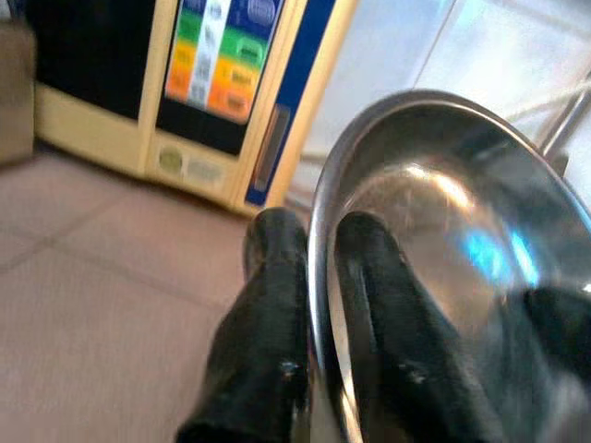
How far is pixel [152, 119] from where the picture was taken (centimeters)?

30.0

How far is the bowl seen at [442, 231] from where the picture was taken (centimeters)?

16.8

How far is pixel [564, 346] from where the picture was taken (centimeters)?

16.0

How far is pixel [218, 231] from where the picture was taken (centimeters)?

33.6

How far is pixel [186, 66] from where the picture was taken (centimeters)?

28.1

